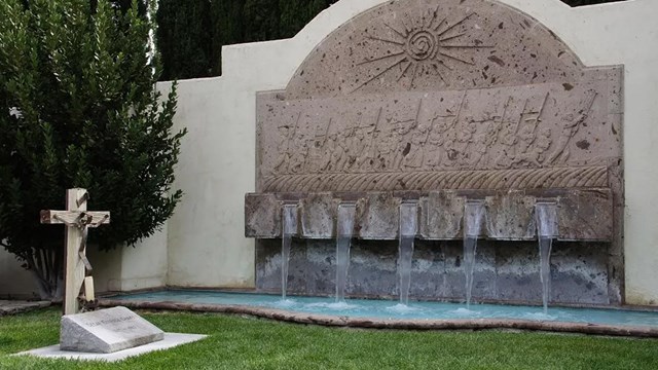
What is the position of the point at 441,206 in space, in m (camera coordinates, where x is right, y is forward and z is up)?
(1.40, 9.63, -0.26)

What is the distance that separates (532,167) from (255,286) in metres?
4.32

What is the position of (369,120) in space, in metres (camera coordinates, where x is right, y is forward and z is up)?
(0.56, 10.59, 0.88)

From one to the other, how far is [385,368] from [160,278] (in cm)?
700

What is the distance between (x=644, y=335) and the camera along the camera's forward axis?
6.69 metres

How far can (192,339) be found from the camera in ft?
22.3

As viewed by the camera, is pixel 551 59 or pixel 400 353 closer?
pixel 400 353

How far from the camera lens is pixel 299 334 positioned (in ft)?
23.0

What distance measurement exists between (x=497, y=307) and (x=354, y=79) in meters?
3.71

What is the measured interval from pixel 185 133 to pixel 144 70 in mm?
1039

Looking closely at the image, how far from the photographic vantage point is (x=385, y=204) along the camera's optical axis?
10.0 m

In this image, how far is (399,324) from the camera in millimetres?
7305

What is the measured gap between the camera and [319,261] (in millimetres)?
10781

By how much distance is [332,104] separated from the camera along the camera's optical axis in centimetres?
1086

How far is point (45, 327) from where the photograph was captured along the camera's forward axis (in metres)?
7.80

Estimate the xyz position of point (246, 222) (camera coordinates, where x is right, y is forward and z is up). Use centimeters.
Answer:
(-117, 1094, -53)

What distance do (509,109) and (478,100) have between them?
42 cm

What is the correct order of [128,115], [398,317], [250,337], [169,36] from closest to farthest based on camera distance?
[250,337]
[398,317]
[128,115]
[169,36]

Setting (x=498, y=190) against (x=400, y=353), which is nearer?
(x=400, y=353)

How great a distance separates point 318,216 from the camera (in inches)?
408

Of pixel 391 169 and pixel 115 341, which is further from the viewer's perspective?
pixel 391 169

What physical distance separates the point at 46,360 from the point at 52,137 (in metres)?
4.39

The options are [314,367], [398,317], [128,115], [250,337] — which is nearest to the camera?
[314,367]
